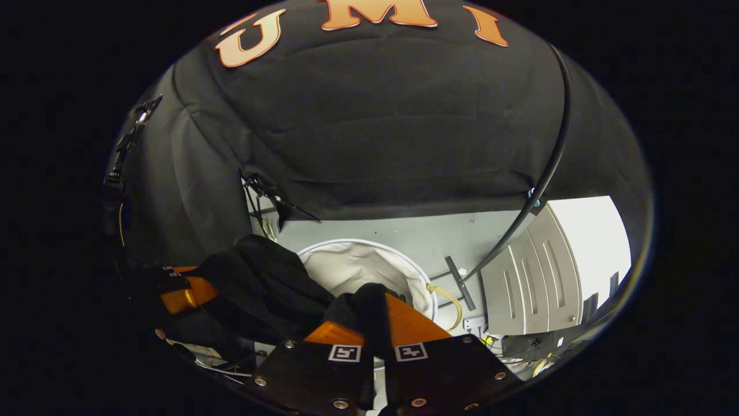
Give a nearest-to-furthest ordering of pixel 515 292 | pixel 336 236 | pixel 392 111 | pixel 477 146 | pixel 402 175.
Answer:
1. pixel 515 292
2. pixel 392 111
3. pixel 477 146
4. pixel 402 175
5. pixel 336 236

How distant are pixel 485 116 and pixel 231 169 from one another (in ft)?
3.890

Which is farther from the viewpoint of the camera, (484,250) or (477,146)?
(484,250)

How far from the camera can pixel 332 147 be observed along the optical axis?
2.449 ft

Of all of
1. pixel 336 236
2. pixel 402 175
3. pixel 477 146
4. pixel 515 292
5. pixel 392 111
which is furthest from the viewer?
pixel 336 236

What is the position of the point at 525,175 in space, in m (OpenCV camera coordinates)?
(0.946, -0.254, 0.805)

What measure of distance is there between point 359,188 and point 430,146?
445mm

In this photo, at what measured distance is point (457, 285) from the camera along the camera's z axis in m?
0.801

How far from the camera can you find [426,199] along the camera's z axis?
1059 millimetres

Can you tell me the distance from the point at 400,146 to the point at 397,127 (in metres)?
0.104

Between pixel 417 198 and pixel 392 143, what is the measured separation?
44.1cm

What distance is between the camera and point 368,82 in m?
0.491

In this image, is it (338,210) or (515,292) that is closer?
(515,292)

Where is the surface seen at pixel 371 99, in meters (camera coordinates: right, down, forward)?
(0.003, -0.474, 0.557)

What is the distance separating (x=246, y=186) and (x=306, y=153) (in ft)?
1.319

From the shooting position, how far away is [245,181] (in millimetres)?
795

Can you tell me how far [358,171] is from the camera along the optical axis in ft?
2.883

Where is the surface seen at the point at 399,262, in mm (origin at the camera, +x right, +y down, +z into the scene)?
(77, 149, 467)

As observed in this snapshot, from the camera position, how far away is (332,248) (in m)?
0.504

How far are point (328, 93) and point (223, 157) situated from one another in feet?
1.900

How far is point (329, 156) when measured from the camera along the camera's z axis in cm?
78.8

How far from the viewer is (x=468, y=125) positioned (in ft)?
2.015

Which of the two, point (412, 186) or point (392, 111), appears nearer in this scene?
point (392, 111)
